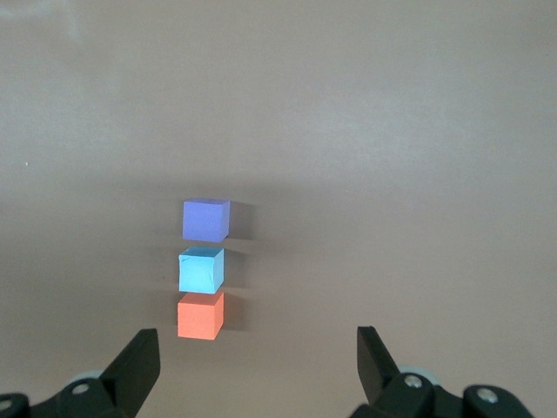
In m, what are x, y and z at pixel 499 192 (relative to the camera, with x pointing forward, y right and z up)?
(0.525, 0.344, 0.028)

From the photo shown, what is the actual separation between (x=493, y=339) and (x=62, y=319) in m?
0.781

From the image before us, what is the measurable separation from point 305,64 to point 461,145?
10.78 inches

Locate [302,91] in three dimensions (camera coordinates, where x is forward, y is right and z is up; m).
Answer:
(0.529, 0.034, 0.187)

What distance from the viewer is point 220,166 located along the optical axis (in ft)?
1.844

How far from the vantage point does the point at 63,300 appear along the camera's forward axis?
63.2 cm

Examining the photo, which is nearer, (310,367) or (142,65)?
(142,65)

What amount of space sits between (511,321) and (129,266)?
667mm

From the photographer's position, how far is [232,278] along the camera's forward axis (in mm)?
593

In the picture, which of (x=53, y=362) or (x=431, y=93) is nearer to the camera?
(x=431, y=93)

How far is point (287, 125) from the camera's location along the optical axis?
1.773 ft

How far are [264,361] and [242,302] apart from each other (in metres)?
0.120

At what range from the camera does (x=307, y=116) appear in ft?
1.754

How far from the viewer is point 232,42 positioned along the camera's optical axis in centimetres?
52.7

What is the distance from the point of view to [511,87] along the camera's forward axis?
1.637 ft

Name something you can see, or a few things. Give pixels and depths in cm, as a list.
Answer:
- blue block (202, 269): 53.1 cm
- purple block (207, 218): 51.5 cm
- orange block (199, 314): 54.5 cm

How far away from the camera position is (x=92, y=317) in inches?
24.87

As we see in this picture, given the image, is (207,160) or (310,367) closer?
(207,160)
